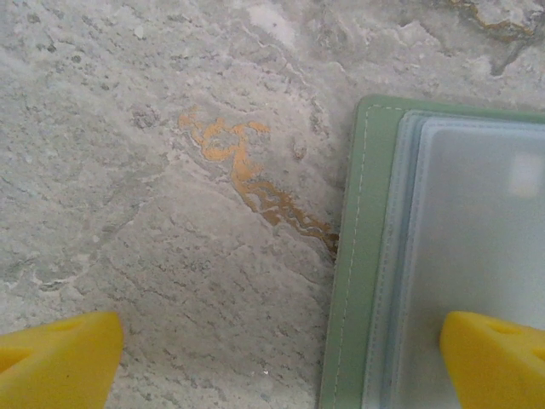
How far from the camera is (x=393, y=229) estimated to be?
0.306ft

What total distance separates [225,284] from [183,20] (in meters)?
0.08

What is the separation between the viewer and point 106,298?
10.4 cm

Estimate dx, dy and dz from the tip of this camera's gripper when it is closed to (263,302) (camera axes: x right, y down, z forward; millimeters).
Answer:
(-5, -5, 10)

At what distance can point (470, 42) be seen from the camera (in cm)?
9.9

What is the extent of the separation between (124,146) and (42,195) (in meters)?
0.03

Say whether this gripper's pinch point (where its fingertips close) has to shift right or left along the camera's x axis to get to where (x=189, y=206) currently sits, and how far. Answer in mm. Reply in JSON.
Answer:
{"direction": "left", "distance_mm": 28}

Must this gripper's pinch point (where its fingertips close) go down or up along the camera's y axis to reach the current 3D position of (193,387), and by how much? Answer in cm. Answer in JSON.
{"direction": "down", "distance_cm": 2.2}

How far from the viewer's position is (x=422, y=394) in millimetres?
98

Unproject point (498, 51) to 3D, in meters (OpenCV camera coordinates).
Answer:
(0.066, -0.046, 0.098)

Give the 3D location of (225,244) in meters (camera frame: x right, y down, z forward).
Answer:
(-0.016, 0.012, 0.102)

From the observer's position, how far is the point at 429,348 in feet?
0.32

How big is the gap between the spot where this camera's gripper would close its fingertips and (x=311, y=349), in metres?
0.02

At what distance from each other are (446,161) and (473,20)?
0.05 metres

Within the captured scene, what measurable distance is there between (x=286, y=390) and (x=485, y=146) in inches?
3.63

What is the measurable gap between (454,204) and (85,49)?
0.12 meters

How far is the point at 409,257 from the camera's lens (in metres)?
0.09

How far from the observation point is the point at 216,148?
101mm

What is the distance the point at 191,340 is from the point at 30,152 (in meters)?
0.08

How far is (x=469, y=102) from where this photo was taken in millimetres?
99

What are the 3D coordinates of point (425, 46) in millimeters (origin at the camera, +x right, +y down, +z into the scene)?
(44, -47, 99)

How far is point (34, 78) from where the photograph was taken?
0.10 metres
